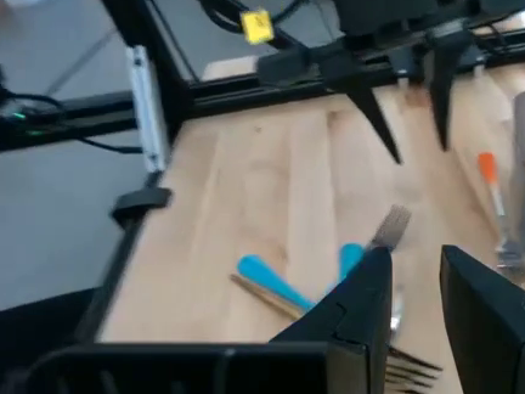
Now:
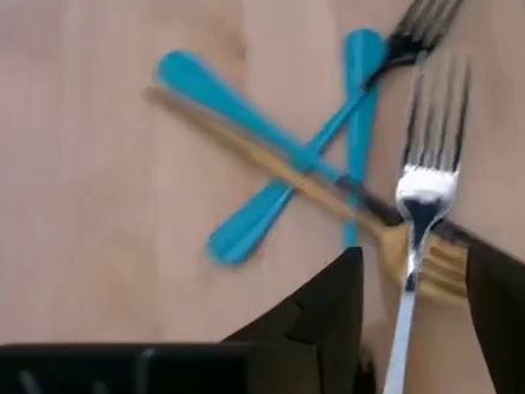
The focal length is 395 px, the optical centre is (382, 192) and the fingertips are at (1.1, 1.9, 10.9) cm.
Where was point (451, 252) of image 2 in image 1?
[394, 363]
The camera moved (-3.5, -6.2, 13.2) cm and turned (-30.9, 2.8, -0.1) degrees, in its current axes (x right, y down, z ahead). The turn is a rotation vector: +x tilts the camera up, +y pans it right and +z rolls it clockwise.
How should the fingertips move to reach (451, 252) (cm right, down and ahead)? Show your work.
In image 1: (394, 363)
Lens distortion: small
Without the rotation = (394, 363) rotated by (30.9, -2.8, 0.1) degrees = (374, 140)
Parallax in y = 140 - 252 = -112 px
Pixels from centre = 140 - 192 = -52 px
Depth = (focal length * move down - pixels from centre * move ahead) / parallax = (395 * (-6.2) - (-52) * 13.2) / (-112) = (-2449 - (-686.4)) / (-112) = -1762.6 / (-112) = 15.7 cm
Right of the camera = (x - centre x) * depth / focal length = (451 - 382) * 15.7 / 395 = 2.7 cm
Down from the camera = (y - centre y) * depth / focal length = (252 - 192) * 15.7 / 395 = 2.4 cm
Offset = (right, down, depth) - fingertips = (2.7, 2.4, 15.7) - (1.1, 1.9, 10.9) = (1.6, 0.5, 4.8) cm
If I closed now, would that point be between the fingertips? no
